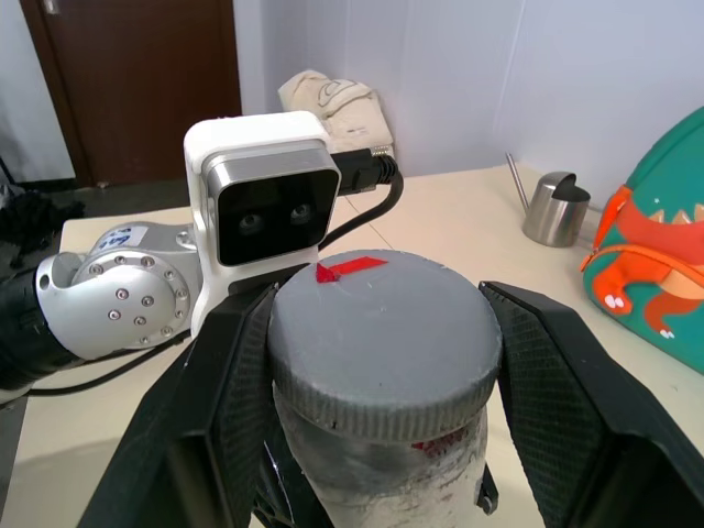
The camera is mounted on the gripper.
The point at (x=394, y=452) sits 0.078 m from the camera.
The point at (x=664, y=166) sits 0.409 m from the camera.
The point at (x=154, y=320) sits 0.212 m from the camera.
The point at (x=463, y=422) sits 0.076 m from the camera.
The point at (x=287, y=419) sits 0.086 m from the camera.
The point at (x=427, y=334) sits 0.083 m from the camera.
